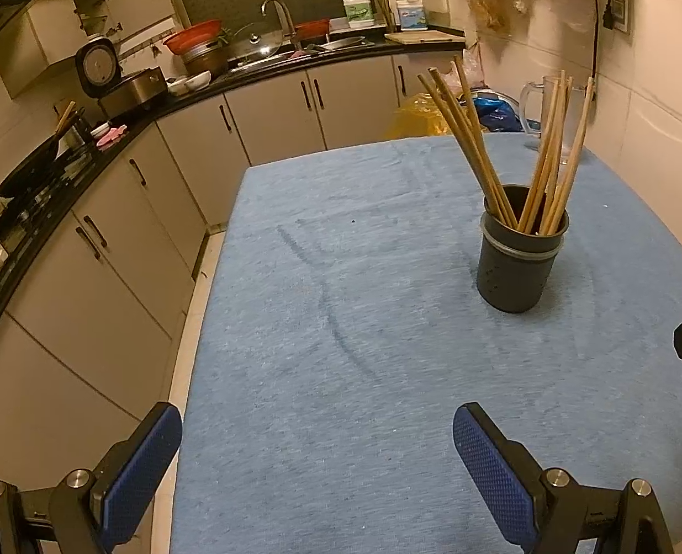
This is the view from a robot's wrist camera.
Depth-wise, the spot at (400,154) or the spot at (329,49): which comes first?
The spot at (400,154) is the nearer one.
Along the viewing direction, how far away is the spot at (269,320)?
0.349 meters, roughly.
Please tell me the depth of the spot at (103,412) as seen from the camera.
Somewhere near 0.730 meters.
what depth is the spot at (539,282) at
Estimated at 0.278 meters.
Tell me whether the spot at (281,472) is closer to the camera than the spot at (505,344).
Yes.
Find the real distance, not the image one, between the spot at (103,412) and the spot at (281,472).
They're about 0.825 meters apart.
